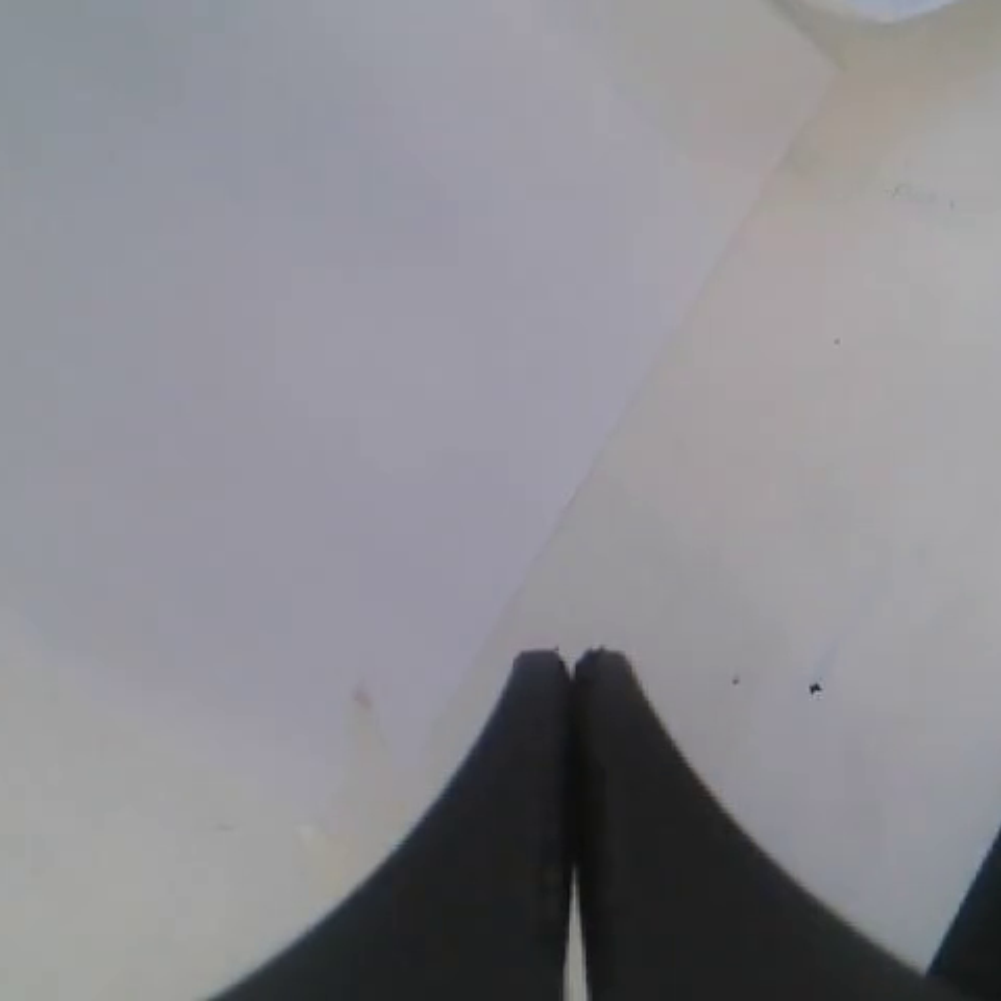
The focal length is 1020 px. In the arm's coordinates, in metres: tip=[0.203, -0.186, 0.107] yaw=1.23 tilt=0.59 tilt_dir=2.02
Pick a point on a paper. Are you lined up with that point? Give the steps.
Paper: at (288, 301)
Where the gripper would land: (367, 636)
Error right in the image ≈ -0.015 m
Error up in the image ≈ 0.065 m
Image right, in the arm's axes = (cos(yaw), sin(yaw)) = (cos(1.23), sin(1.23)) = (0.334, 0.942)
Image up, in the arm's axes = (-sin(yaw), cos(yaw)) = (-0.942, 0.334)
Move = error right × image right + error up × image up = -0.015 × (0.334, 0.942) + 0.065 × (-0.942, 0.334) = (-0.066, 0.008) m
New position = tip + move = (0.203, -0.186) + (-0.066, 0.008) = (0.137, -0.178) m
Length of the move = √((-0.066)² + 0.008²) = 0.066 m
Lined up (within 0.02 m)? 0.066 ≥ 0.02, so no
